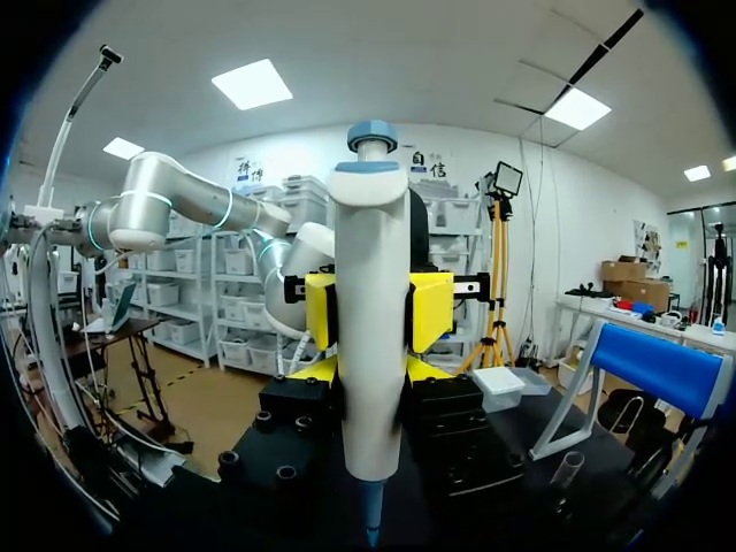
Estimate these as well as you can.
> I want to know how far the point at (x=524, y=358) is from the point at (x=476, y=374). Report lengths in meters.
2.25 metres
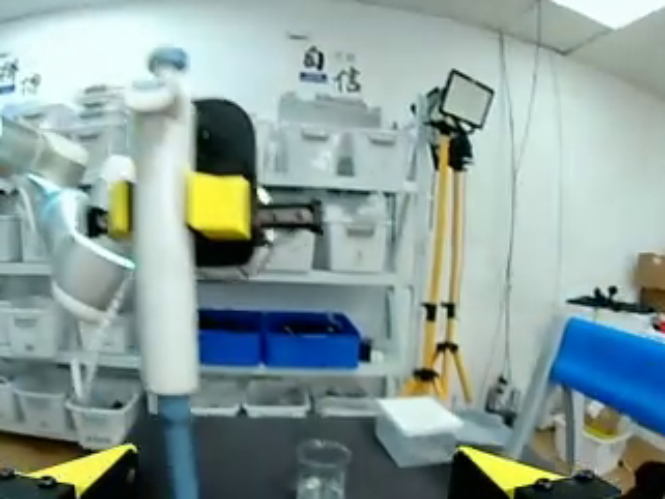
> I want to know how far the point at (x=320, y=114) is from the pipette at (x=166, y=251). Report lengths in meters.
2.41 metres
